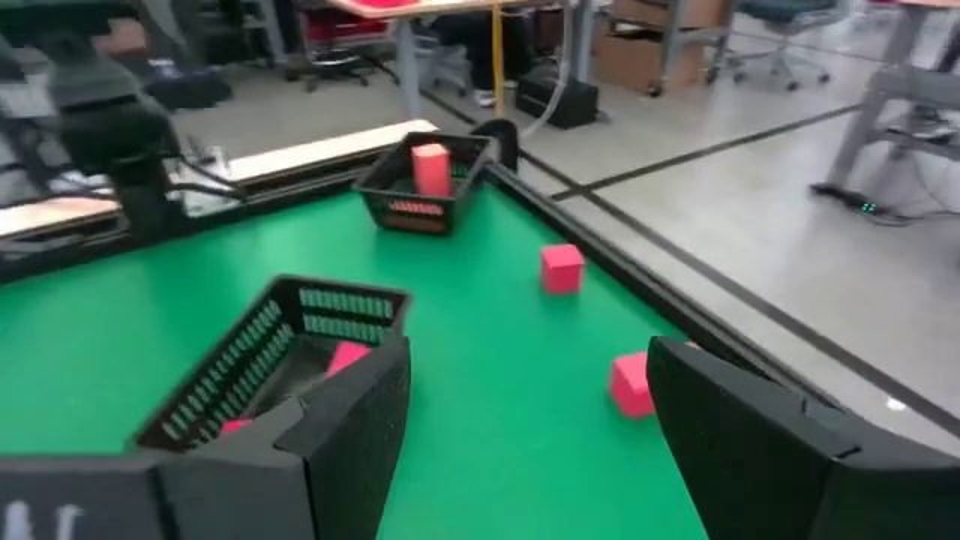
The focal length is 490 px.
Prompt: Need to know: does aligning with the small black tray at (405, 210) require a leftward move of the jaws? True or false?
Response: true

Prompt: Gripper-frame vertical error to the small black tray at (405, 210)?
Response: down: 57mm

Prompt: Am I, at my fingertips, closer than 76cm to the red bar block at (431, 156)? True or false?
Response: true

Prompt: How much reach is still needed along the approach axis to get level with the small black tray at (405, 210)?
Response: roughly 379mm

